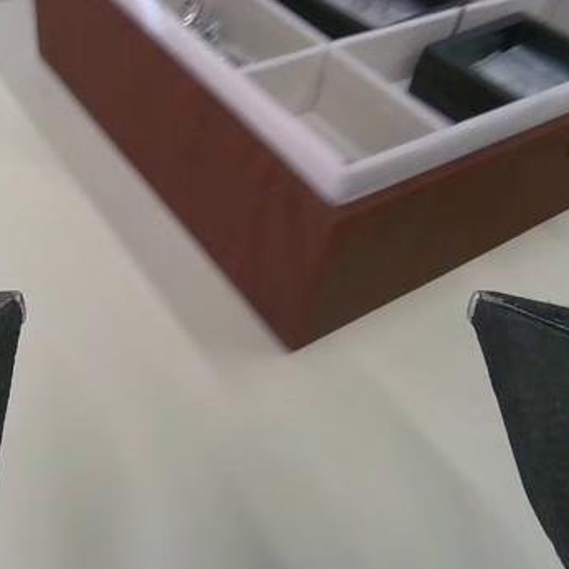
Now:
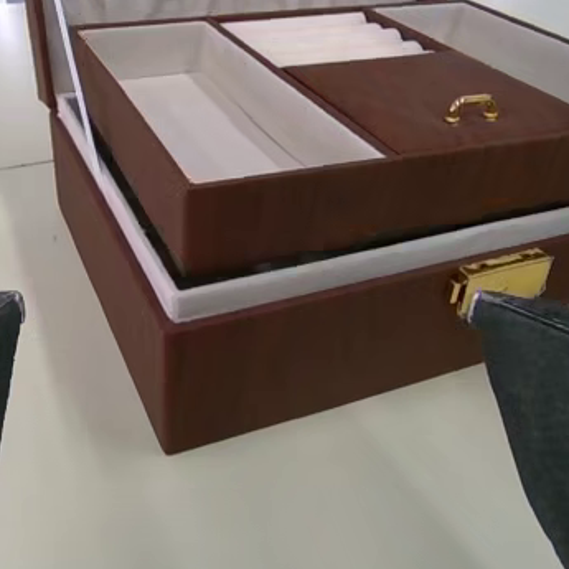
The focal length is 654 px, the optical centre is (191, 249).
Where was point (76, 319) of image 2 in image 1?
[122, 196]
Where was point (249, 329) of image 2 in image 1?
[410, 201]
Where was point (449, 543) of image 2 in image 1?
out of view
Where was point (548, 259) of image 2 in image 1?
out of view
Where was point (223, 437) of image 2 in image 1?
[346, 322]
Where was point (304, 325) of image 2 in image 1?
[455, 191]
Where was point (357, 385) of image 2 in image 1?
[470, 248]
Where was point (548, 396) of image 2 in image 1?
on the gripper
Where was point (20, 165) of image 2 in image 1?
out of view
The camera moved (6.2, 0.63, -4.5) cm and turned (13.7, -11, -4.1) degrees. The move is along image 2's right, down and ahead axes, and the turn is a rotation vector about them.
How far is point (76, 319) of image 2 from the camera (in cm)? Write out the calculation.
Same point in image 1: (122, 196)
Lens distortion: small
Without the rotation = (122, 196) rotated by (-13.7, 11, 4.1) degrees = (247, 353)
Disparity in x = 247 - 76 = 171 px
Pixels from centre = 247 - 191 = 56 px
Depth = (focal length × move right - pixels from centre × move ahead) / disparity = (654 × 6.2 - 56 × (-4.5)) / 171 = (4054.8 - (-252)) / 171 = 4306.8 / 171 = 25.2 cm
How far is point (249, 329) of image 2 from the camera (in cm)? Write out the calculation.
Same point in image 1: (410, 201)
Lens distortion: small
Without the rotation = (410, 201) rotated by (-13.7, 11, 4.1) degrees = (564, 384)
Disparity in x = 564 - 249 = 315 px
Pixels from centre = 564 - 191 = 373 px
Depth = (focal length × move right - pixels from centre × move ahead) / disparity = (654 × 6.2 - 373 × (-4.5)) / 315 = (4054.8 - (-1678.5)) / 315 = 5733.3 / 315 = 18.2 cm
